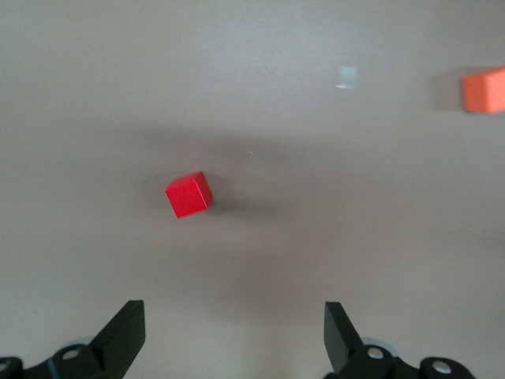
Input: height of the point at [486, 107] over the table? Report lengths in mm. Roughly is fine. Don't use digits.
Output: forty-two millimetres
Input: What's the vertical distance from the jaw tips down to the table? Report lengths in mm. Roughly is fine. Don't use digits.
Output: three hundred twenty-three millimetres
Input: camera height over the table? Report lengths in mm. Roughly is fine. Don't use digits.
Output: four hundred fifty-nine millimetres
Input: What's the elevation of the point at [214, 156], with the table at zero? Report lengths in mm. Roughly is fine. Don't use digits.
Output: zero millimetres
